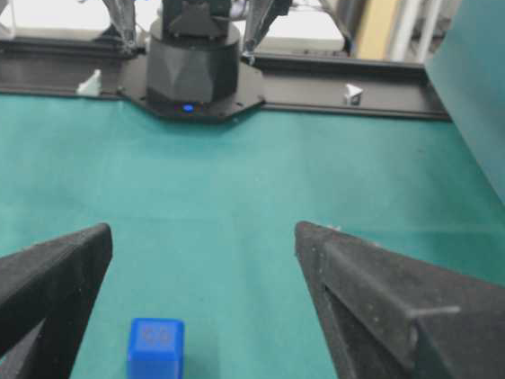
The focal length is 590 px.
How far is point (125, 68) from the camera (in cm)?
79.1
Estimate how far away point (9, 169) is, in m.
0.626
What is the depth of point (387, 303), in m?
0.103
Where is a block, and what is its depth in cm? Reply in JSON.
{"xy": [155, 353], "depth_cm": 40.8}
